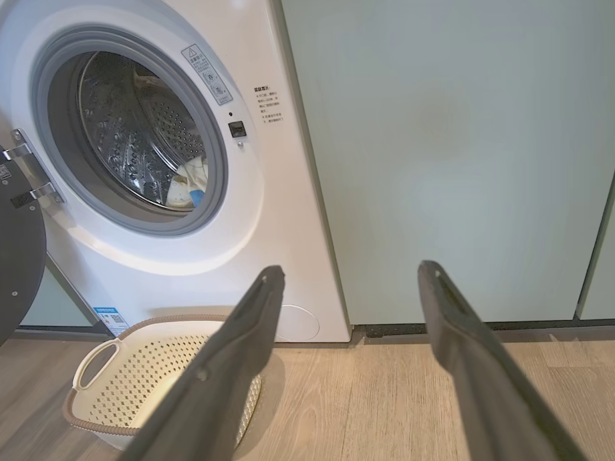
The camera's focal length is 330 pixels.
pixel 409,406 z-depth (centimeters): 55
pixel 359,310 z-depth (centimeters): 61
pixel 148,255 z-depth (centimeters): 68
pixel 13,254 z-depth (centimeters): 58
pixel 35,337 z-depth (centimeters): 105
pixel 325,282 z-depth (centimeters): 59
